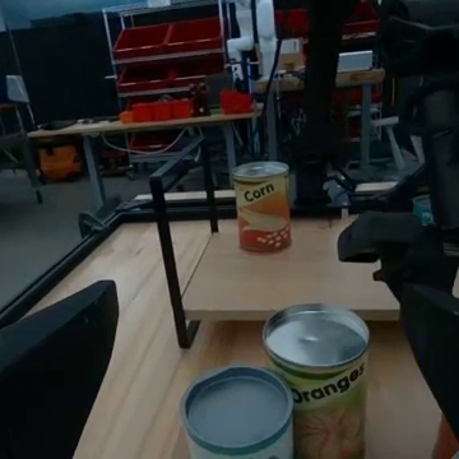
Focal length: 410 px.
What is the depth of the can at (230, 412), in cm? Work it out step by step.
Actual size ≈ 6.2 cm
Opposite edges: (181, 412), (291, 412)
Size in pixels = 291 - 181 = 110 px
Distance = focal length * actual size / size in pixels = 410 * 6.2 / 110 = 23.1 cm
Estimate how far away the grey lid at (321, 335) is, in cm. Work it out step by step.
Actual size ≈ 6.6 cm
Opposite edges: (264, 335), (369, 335)
Size in pixels = 369 - 264 = 105 px
Distance = focal length * actual size / size in pixels = 410 * 6.6 / 105 = 25.8 cm
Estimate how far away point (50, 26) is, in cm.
389.8
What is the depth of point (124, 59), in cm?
350.1
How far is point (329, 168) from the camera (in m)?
0.710
